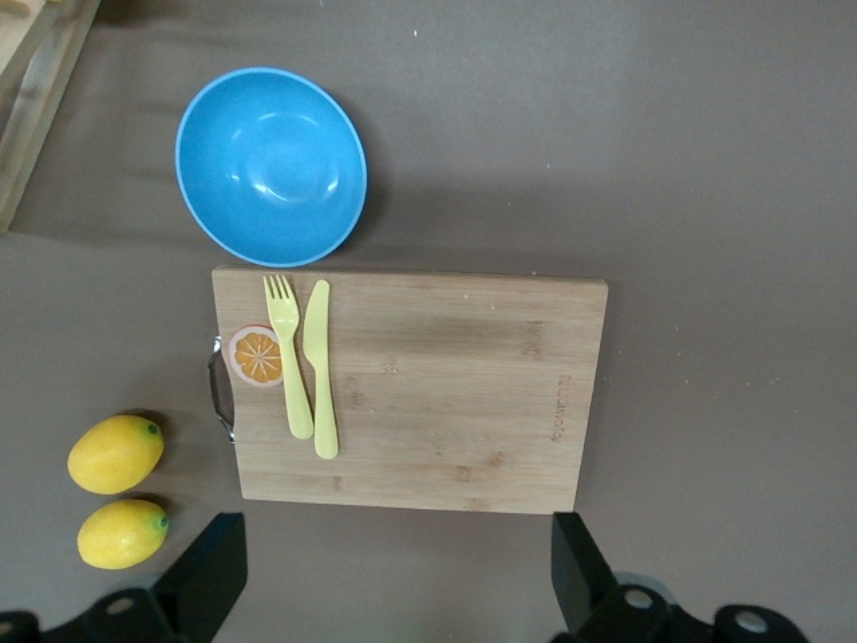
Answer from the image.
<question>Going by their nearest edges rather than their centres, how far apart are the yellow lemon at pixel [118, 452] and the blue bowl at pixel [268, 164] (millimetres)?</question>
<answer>199</answer>
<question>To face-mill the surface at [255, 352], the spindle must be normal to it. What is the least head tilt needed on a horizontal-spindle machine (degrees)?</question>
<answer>87</answer>
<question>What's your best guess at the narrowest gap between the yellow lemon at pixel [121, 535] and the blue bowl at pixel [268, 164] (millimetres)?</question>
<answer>291</answer>
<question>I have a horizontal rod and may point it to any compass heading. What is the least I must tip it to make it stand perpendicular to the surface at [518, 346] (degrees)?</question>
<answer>90</answer>
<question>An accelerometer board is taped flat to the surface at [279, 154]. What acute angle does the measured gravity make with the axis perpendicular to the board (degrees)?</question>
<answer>9</answer>
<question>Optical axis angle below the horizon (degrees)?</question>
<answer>69</answer>
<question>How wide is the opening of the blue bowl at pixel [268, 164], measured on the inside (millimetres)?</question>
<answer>124</answer>
